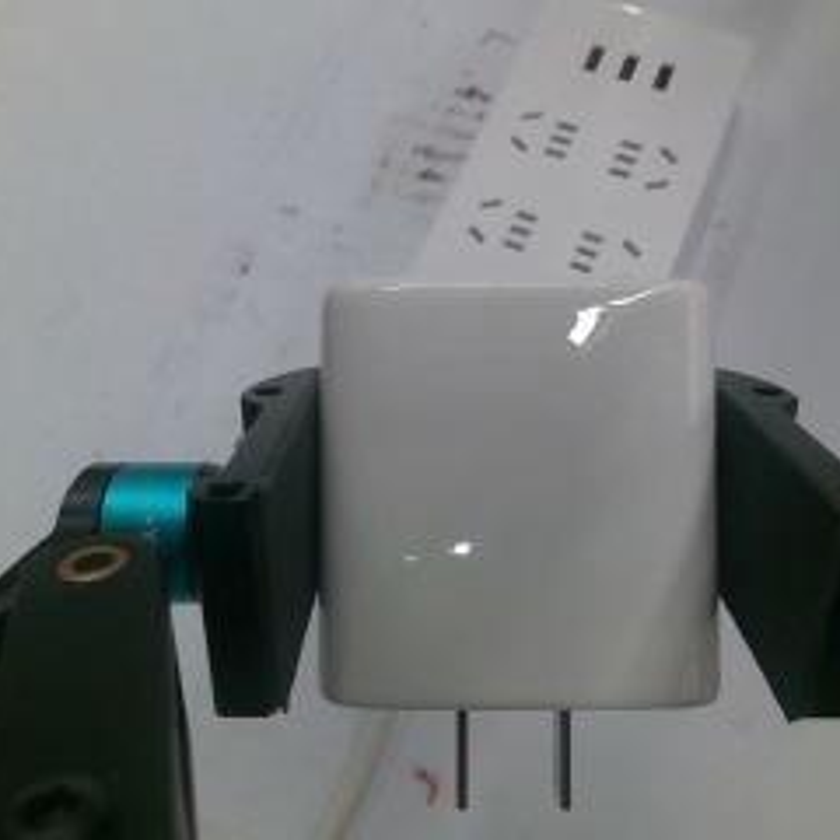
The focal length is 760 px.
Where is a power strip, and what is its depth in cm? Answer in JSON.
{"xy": [579, 190], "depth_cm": 27.8}
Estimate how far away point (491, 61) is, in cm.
33.7
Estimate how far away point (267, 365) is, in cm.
29.4
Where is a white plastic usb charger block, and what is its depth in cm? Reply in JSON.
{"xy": [519, 596], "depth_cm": 9.0}
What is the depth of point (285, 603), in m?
0.081
